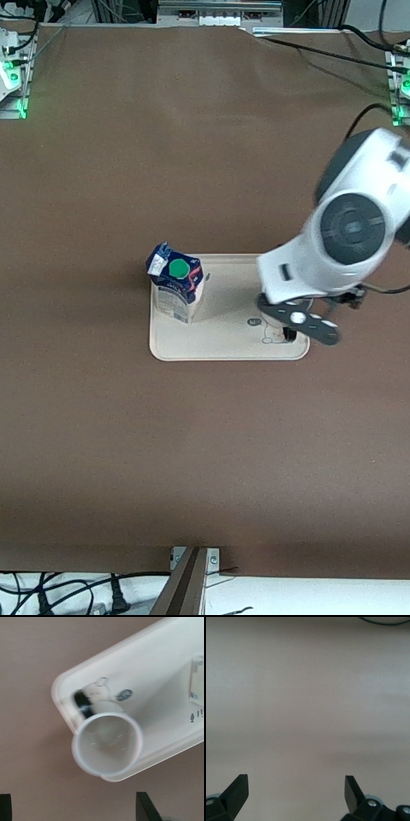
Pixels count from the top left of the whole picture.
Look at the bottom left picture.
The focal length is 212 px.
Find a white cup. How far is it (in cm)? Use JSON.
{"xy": [107, 743], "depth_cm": 37.5}
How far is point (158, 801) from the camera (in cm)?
42.1
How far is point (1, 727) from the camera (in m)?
0.360
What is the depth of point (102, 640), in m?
0.327
